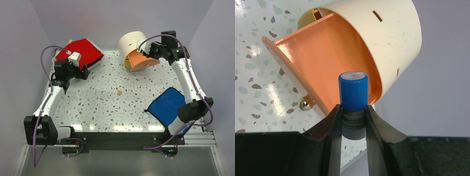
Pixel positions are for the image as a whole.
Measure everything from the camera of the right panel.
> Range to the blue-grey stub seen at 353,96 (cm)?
12.3 centimeters.
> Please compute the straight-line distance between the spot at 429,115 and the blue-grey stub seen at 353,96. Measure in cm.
They're about 41.5 centimeters apart.
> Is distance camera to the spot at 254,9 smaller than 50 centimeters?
Yes
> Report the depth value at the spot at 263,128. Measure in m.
Depth: 0.370 meters.
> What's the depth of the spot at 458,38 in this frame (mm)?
It's 327 millimeters away.
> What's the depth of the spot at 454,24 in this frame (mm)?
The depth is 324 millimeters.
